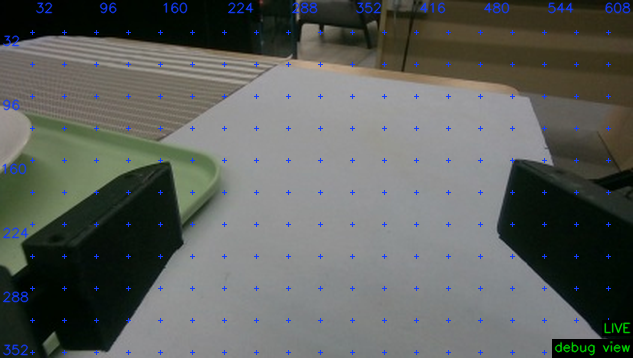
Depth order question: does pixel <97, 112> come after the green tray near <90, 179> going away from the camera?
yes

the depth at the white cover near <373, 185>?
around 23.3 cm

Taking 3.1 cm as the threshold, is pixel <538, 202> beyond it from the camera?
yes

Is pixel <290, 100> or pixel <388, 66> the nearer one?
pixel <290, 100>

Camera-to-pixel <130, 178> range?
around 7.9 cm

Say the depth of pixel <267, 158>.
around 26.3 cm

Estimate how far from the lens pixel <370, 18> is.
around 307.4 cm

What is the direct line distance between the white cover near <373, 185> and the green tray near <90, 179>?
around 20.6 cm

